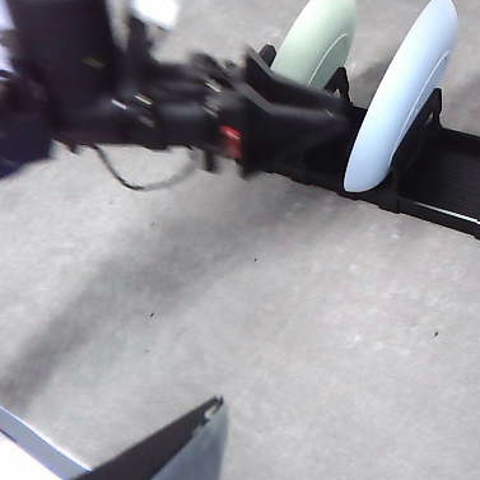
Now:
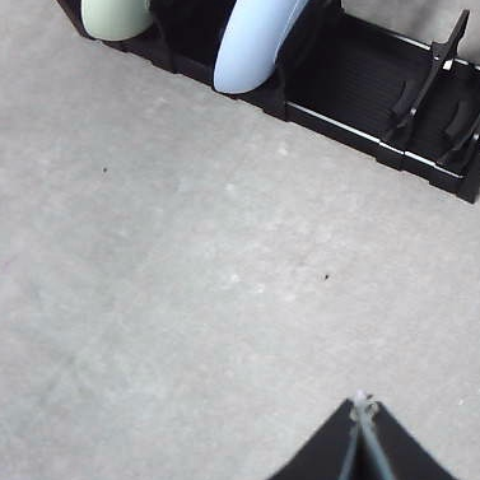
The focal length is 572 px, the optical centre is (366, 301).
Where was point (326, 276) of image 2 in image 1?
[436, 334]
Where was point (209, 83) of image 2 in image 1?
[336, 189]
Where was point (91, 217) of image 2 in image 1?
[244, 295]
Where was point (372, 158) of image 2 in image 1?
[471, 236]
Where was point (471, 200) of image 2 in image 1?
out of view
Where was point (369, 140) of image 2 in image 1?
[468, 221]
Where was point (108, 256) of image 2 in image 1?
[257, 325]
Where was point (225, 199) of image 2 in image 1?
[349, 276]
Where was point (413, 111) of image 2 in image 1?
out of view
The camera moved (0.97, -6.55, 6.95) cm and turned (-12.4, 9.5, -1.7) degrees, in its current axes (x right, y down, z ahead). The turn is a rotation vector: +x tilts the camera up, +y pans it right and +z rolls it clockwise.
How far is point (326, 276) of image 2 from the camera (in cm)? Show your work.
Match in image 1: (436, 334)
Lens distortion: small
With the camera's turn undone = (436, 334) rotated by (12.4, -9.5, 1.7) degrees = (342, 210)
Parallax in y = 210 - 276 = -66 px
Pixels from centre = 210 - 301 = -91 px
Depth = (focal length * move down - pixels from centre * move ahead) / parallax = (572 * (-6.55) - (-91) * 6.95) / (-66) = (-3746.6 - (-632.45)) / (-66) = -3114.15 / (-66) = 47.2 cm
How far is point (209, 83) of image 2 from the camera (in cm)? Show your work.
Match in image 1: (336, 189)
Lens distortion: small
With the camera's turn undone = (336, 189) rotated by (12.4, -9.5, 1.7) degrees = (239, 45)
Parallax in y = 45 - 83 = -38 px
Pixels from centre = 45 - 301 = -256 px
Depth = (focal length * move down - pixels from centre * move ahead) / parallax = (572 * (-6.55) - (-256) * 6.95) / (-38) = (-3746.6 - (-1779.2)) / (-38) = -1967.4 / (-38) = 51.8 cm
